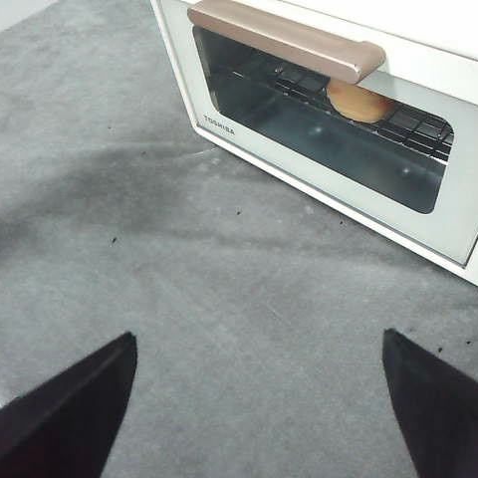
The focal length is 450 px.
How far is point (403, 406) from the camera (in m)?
0.11
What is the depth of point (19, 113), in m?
0.60
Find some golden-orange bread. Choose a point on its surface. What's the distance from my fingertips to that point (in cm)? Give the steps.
Where the fingertips would meet: pixel (262, 345), depth ≈ 12.3 cm
Golden-orange bread: pixel (354, 102), depth ≈ 35.0 cm
Forward = object depth - fingertip depth = 35.0 - 12.3 = 22.7 cm
Right of the fingertips ≈ 7.3 cm
Down from the fingertips ≈ -13.5 cm
Distance = sqrt(forward^2 + right^2 + down^2) = sqrt(22.7^2 + 7.3^2 + (-13.5)^2) = 27.4 cm
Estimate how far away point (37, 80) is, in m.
0.65
